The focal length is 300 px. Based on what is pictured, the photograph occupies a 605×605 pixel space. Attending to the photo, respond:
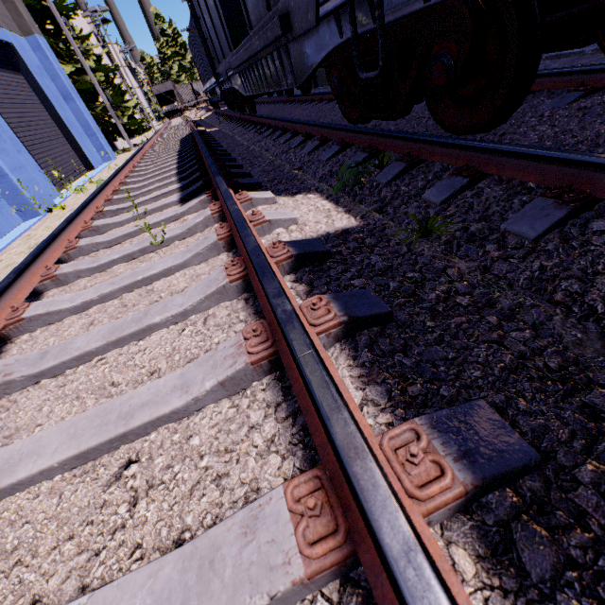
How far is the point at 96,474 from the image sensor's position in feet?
4.19

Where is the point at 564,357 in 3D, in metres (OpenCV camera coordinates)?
(1.03, 0.22, 1.19)

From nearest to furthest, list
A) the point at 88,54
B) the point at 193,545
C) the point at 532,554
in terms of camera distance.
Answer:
the point at 532,554 → the point at 193,545 → the point at 88,54

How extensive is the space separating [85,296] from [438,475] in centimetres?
282

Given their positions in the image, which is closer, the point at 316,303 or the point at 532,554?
the point at 532,554

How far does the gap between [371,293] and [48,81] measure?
18.6 metres

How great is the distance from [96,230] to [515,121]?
17.4 ft

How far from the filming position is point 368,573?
0.69 m

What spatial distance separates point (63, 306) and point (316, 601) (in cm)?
269

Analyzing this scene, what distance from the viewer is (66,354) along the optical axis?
6.22 ft

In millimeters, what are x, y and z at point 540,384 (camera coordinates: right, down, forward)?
(879, 302, 1118)

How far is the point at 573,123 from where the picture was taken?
106 inches

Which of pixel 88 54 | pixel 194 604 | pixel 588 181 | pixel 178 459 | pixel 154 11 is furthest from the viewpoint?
pixel 154 11

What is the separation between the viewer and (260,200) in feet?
10.7

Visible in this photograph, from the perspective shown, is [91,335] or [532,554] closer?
[532,554]

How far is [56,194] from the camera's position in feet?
31.4

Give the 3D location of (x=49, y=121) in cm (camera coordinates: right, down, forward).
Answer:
(-1020, -730, 1220)

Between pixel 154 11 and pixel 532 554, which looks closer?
pixel 532 554

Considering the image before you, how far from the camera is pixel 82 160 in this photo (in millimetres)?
13539

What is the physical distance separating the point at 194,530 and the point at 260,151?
6.77 metres

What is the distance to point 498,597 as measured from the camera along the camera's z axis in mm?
704

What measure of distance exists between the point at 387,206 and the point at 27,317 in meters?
3.08

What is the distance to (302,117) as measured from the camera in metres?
7.76
